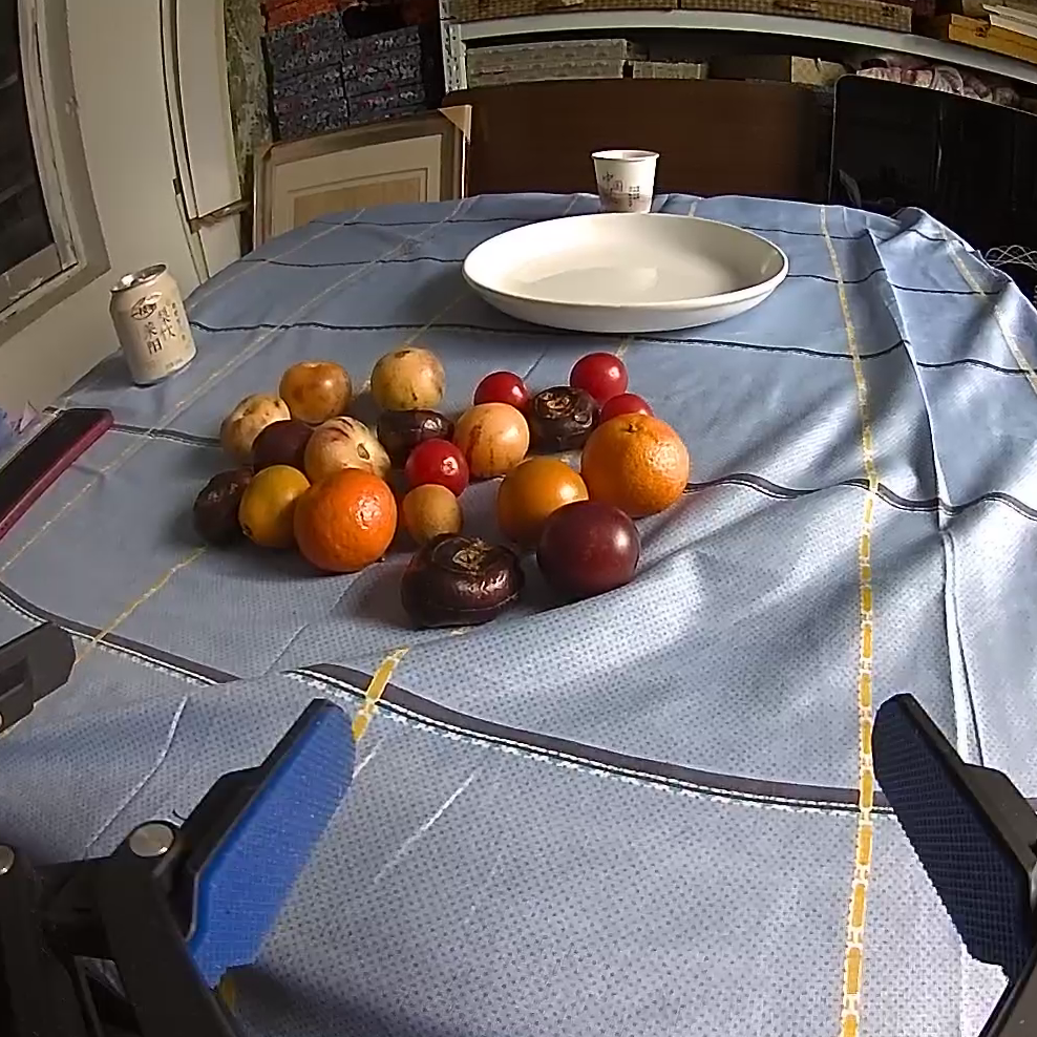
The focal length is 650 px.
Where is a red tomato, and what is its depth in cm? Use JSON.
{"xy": [434, 462], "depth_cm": 28.9}
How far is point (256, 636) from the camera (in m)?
0.223
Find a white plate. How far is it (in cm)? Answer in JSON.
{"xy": [597, 272], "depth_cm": 52.9}
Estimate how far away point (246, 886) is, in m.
0.066
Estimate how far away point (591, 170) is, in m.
1.385
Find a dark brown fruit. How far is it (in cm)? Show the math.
Pixel: (457, 580)
Edges: (401, 582), (522, 577)
Span in pixels = √((522 - 401)² + (582 - 577)²) = 121 px
True span ≈ 4.6 cm
Distance from the camera = focal length · true span / span in pixels = 650 · 4.6 / 121 = 24.7 cm
